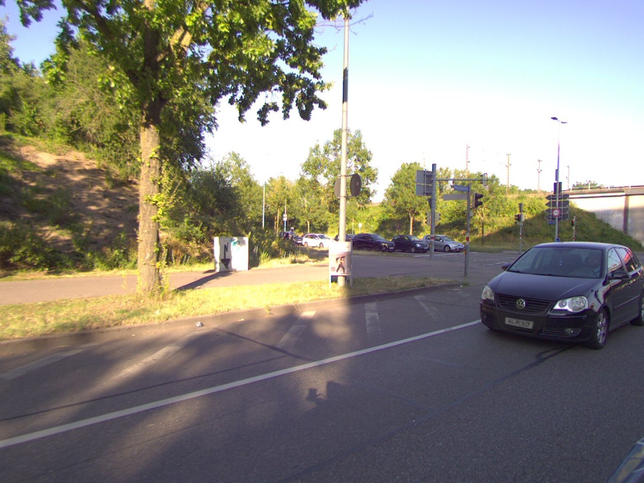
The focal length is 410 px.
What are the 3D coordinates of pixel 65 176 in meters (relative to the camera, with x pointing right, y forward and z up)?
(-10.75, 17.18, 2.64)

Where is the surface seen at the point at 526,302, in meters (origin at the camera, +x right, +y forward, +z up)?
(2.90, 5.90, -0.83)

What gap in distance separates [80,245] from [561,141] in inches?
1292

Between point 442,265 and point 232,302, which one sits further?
point 442,265

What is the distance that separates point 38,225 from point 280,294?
25.8ft

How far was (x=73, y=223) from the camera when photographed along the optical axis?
584 inches

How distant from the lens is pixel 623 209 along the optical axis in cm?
4873

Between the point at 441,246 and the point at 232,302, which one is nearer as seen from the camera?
the point at 232,302

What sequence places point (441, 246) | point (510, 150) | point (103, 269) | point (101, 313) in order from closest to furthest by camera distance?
point (101, 313), point (103, 269), point (441, 246), point (510, 150)

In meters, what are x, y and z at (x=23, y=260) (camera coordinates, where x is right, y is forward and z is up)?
(-8.38, 11.52, -0.51)

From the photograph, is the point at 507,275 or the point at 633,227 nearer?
the point at 507,275

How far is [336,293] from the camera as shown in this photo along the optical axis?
9.81m

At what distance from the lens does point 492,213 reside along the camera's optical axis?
56408 mm

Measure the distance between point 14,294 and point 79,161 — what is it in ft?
43.5

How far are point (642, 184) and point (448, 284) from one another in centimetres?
4809

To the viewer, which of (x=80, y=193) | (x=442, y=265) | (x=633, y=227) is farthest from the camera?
(x=633, y=227)

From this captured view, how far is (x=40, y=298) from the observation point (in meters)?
8.11

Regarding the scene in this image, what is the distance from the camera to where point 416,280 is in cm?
1221

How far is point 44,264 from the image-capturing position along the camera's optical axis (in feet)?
40.1

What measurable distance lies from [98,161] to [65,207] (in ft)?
18.6

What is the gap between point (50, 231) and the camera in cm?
1402

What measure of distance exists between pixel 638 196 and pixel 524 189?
12771 millimetres

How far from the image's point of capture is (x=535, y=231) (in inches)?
1898
